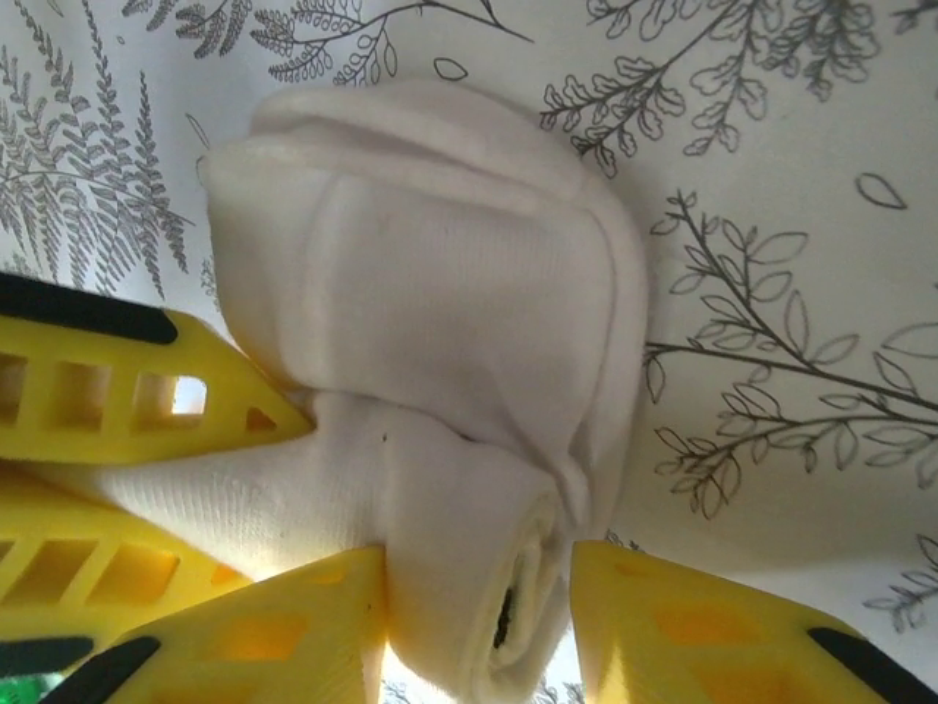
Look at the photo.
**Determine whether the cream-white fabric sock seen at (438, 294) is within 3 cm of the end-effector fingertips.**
No.

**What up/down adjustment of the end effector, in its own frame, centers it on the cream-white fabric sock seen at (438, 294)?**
Up by 4.1 cm.

